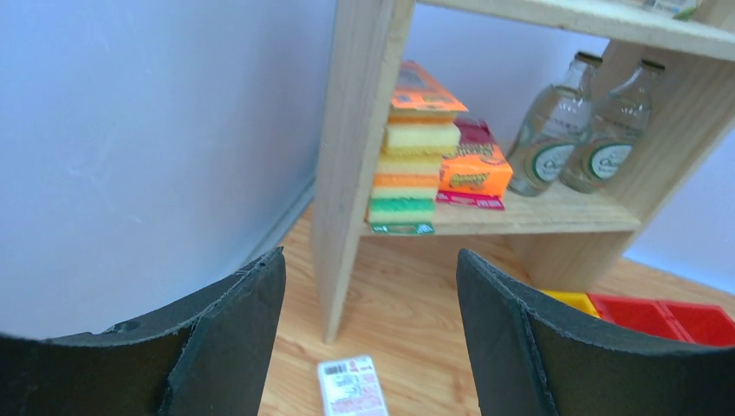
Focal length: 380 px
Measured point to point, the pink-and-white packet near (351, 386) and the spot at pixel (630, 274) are 25 in apart.
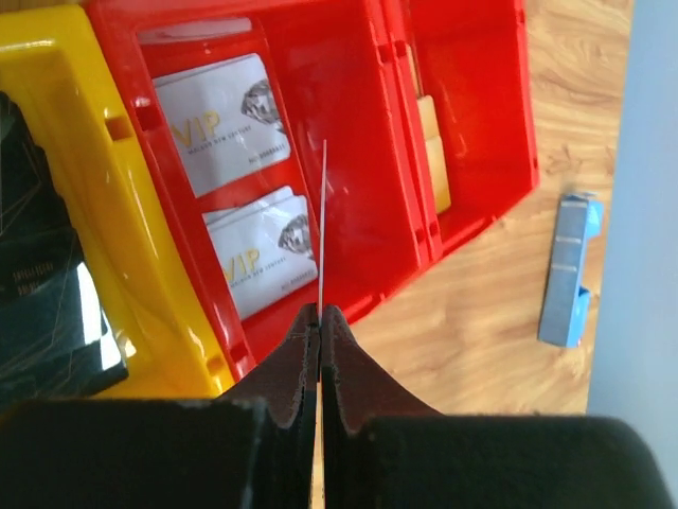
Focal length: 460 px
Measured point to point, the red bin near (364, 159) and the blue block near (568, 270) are 14 in apart.
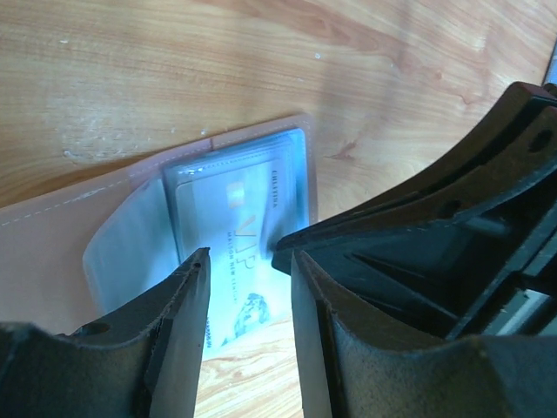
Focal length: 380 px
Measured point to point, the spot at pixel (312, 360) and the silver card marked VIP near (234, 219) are 3 in apart.
